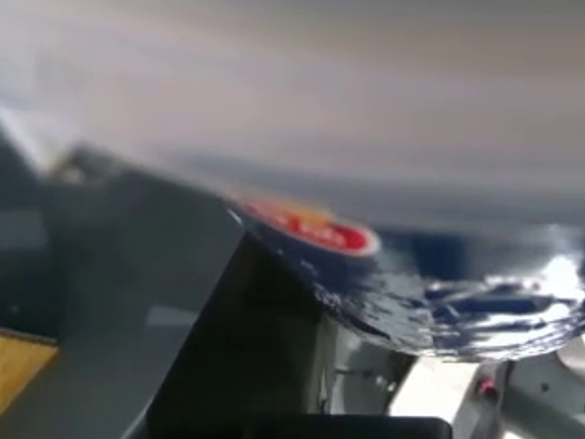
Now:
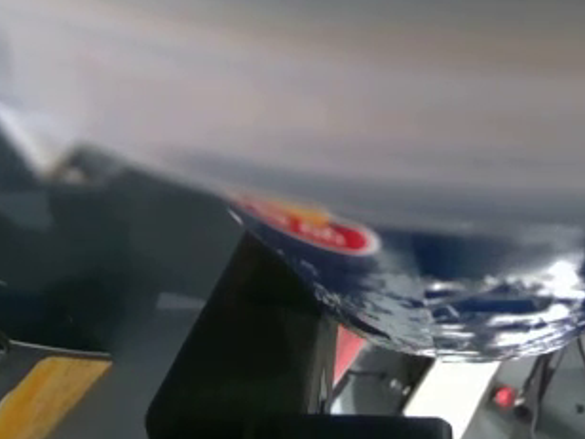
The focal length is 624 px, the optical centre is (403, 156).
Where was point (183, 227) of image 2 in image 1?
[127, 217]
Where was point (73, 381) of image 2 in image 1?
[12, 361]
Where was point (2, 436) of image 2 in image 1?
out of view
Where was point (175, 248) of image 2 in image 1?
[119, 237]
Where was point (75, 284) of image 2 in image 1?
[21, 275]
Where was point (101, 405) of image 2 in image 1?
[49, 389]
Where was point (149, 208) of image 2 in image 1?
[93, 200]
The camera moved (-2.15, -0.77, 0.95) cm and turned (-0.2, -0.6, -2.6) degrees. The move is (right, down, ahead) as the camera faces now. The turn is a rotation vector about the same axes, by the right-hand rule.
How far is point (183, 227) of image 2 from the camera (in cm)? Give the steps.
Same point in image 1: (127, 217)
Lens distortion: small
Corrected for the turn = (127, 217) rotated by (0.2, 0.6, 2.6) degrees = (132, 202)
Disparity in x = 132 − 183 = -51 px
Pixels from centre = 132 − 403 = -271 px
Depth = (focal length × move right − pixels from centre × move ahead) ÷ disparity = (624 × (-2.15) − (-271) × 0.95) ÷ (-51) = (-1341.6 − (-257.45)) ÷ (-51) = -1084.15 ÷ (-51) = 21.3 cm
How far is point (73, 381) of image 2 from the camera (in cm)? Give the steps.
Same point in image 1: (12, 361)
Lens distortion: small
Corrected for the turn = (12, 361) rotated by (0.2, 0.6, 2.6) degrees = (13, 340)
Disparity in x = 13 − 73 = -60 px
Pixels from centre = 13 − 403 = -390 px
Depth = (focal length × move right − pixels from centre × move ahead) ÷ disparity = (624 × (-2.15) − (-390) × 0.95) ÷ (-60) = (-1341.6 − (-370.5)) ÷ (-60) = -971.1 ÷ (-60) = 16.2 cm
